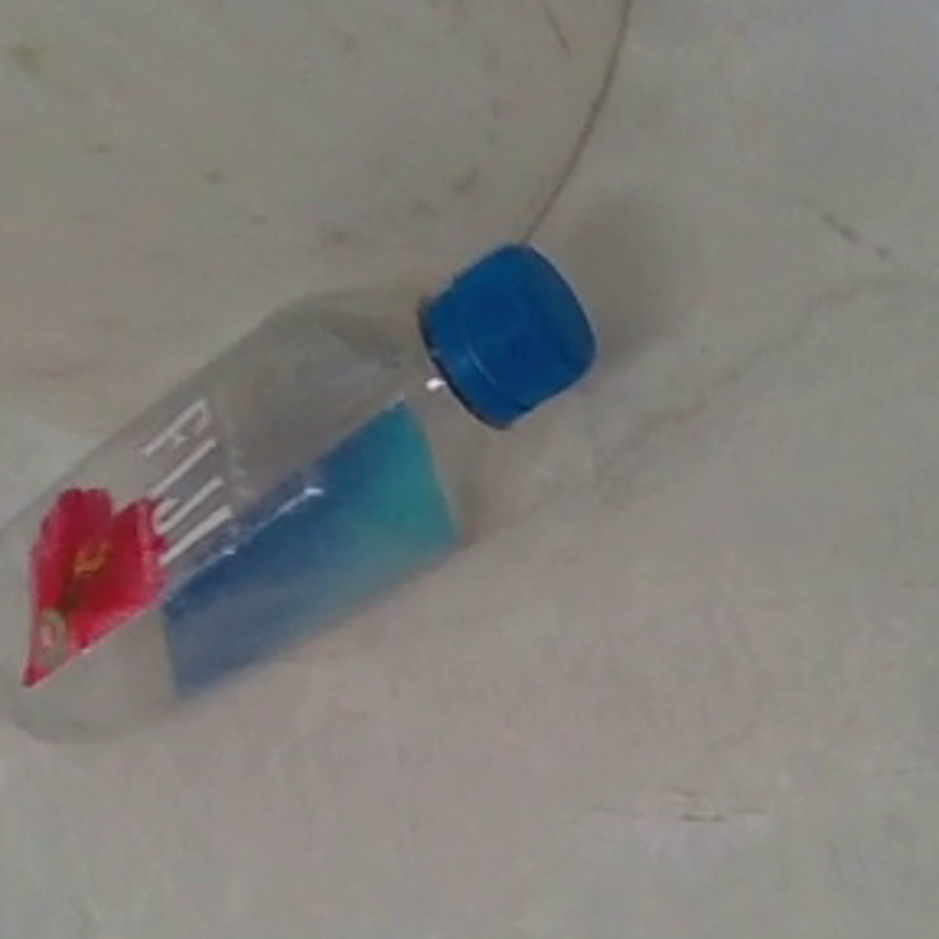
Input: When sorting by increasing size, is it an error if the blue-labelled bottle near x=295, y=480 comes earlier than the ribbed blue cap near x=513, y=340?
Output: yes
Input: Using screen coordinates where y increases downward, is the dy needed to move a cursor from the ribbed blue cap near x=513, y=340 to the red flower label near x=99, y=552 negative or positive?
Output: positive
Input: Which way would a fan aimed from the blue-labelled bottle near x=295, y=480 at the red flower label near x=99, y=552 push the air, right or left as seen by the camera?
Output: left
Input: Photographed from the same distance, which would take up more pixels in the image, the blue-labelled bottle near x=295, y=480 or the ribbed blue cap near x=513, y=340?
Output: the blue-labelled bottle
Input: If x were measured rightward from the left edge, which of the red flower label near x=99, y=552 and the image centre would have the higher x, the centre or the object?
Output: the centre
Input: An arm moving in from the image's right side grabs the first object it reaches horizontally. Which is it, the ribbed blue cap near x=513, y=340 or the blue-labelled bottle near x=295, y=480?
Output: the ribbed blue cap
